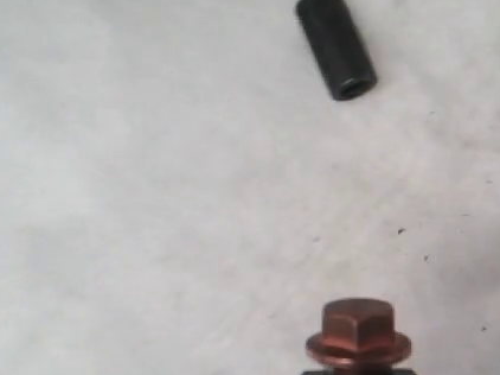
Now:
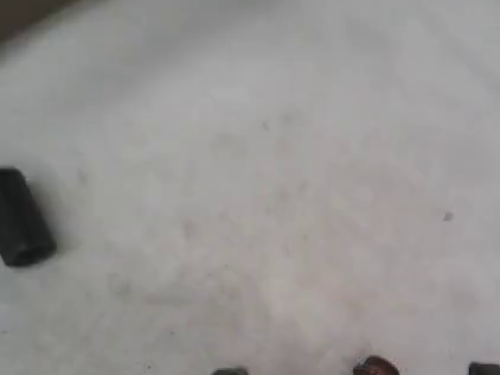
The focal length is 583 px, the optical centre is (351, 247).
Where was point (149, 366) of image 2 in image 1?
[465, 213]
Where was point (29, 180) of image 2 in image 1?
[349, 4]
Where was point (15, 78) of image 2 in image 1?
out of view
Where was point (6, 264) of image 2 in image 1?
[333, 97]
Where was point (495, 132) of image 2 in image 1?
out of view
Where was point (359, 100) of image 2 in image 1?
out of view
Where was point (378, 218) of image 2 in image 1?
out of view
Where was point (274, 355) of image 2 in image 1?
out of view
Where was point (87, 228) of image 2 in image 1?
[406, 60]
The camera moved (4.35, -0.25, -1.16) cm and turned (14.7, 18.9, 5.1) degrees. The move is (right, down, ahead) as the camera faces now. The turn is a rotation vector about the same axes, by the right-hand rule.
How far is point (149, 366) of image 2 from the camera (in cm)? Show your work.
In image 1: (465, 213)
Lens distortion: small
Corrected for the turn = (465, 213) rotated by (-14.7, -18.9, -5.1) degrees = (274, 364)
Parallax in x = 274 - 149 = 125 px
Pixels from centre = 274 - 351 = -77 px
Depth = (focal length * move right - pixels from centre * move ahead) / parallax = (583 * 4.35 - (-77) * (-1.16)) / 125 = (2536.05 - 89.32) / 125 = 2446.73 / 125 = 19.6 cm
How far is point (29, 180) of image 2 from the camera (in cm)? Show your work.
In image 1: (349, 4)
Lens distortion: small
Corrected for the turn = (349, 4) rotated by (-14.7, -18.9, -5.1) degrees = (140, 167)
Parallax in x = 140 - 29 = 111 px
Pixels from centre = 140 - 351 = -211 px
Depth = (focal length * move right - pixels from centre * move ahead) / parallax = (583 * 4.35 - (-211) * (-1.16)) / 111 = (2536.05 - 244.76) / 111 = 2291.29 / 111 = 20.6 cm
